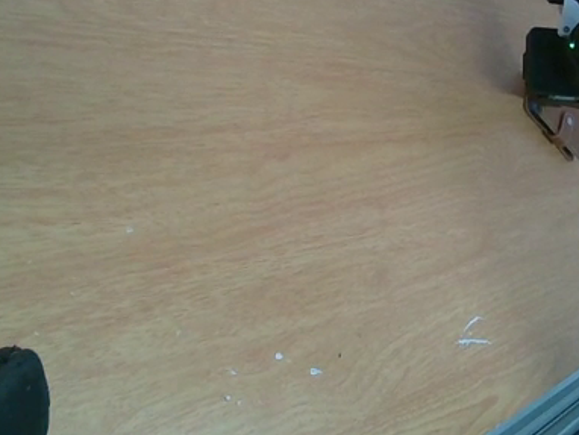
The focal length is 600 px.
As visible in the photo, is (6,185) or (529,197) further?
(529,197)

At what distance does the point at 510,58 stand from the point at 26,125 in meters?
0.52

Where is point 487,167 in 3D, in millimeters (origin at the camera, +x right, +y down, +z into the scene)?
(188, -48, 553)

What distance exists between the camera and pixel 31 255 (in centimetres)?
28.6

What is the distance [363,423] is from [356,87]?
0.24m

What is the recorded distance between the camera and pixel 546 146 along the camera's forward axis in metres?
0.64

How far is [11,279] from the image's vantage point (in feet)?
0.92

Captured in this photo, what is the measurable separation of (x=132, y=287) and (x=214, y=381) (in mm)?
70

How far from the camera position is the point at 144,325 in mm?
314

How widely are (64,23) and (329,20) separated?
21.0 centimetres

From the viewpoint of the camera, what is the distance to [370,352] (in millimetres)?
412

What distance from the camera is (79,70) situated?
31.7 centimetres

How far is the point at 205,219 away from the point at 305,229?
75mm

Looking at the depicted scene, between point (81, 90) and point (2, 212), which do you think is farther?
point (81, 90)

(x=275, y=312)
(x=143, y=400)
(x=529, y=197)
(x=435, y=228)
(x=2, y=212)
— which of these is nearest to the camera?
(x=2, y=212)

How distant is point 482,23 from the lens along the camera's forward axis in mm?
606

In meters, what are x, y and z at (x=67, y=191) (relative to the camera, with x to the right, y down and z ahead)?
(-0.111, -0.013, 0.302)

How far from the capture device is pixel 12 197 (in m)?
0.28

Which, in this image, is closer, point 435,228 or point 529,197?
point 435,228

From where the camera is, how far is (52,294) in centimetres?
28.8

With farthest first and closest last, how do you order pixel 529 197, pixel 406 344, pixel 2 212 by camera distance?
1. pixel 529 197
2. pixel 406 344
3. pixel 2 212

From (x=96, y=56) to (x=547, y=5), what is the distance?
2.037 ft

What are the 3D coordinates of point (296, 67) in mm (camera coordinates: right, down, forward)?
(5, -108, 419)
